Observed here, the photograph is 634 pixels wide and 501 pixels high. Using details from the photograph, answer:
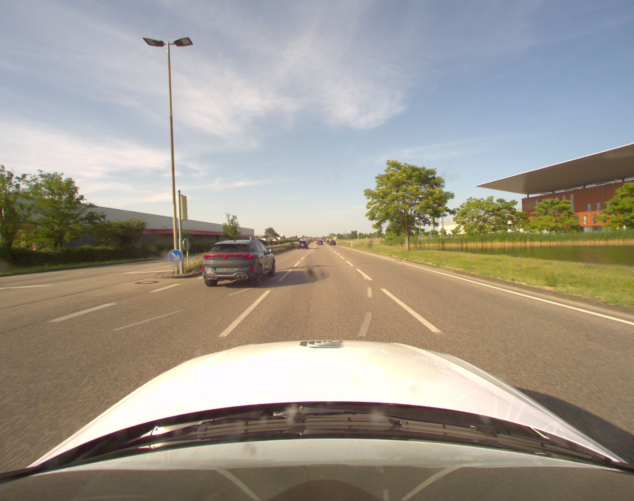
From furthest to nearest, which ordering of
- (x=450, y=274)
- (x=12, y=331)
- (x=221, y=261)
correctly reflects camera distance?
(x=450, y=274)
(x=221, y=261)
(x=12, y=331)

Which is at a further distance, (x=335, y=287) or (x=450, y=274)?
(x=450, y=274)

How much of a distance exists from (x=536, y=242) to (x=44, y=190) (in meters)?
77.0

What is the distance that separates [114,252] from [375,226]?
122ft

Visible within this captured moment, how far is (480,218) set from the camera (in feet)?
201

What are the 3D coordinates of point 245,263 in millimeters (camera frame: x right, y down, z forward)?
(-2038, 366, 7619)

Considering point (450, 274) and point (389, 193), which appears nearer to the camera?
point (450, 274)

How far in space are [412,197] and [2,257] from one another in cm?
4179

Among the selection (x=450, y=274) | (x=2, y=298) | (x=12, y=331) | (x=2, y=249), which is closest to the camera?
(x=12, y=331)

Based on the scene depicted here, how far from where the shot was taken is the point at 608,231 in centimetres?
4608

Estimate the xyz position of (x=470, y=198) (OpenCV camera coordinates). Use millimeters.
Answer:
(37882, -12613, 64904)

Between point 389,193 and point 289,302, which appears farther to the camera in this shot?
point 389,193

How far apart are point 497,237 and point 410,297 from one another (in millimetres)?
58076

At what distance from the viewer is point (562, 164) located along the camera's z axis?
251ft

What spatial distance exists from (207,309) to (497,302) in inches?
270

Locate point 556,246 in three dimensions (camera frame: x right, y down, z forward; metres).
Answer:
(45.35, -0.78, 50.14)

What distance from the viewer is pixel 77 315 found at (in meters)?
5.68

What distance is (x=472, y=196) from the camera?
216ft

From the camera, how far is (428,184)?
34958 mm

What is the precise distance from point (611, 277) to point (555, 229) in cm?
5972

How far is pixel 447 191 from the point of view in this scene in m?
33.1

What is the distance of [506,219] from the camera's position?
60.8 metres

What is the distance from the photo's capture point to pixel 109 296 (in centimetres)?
757
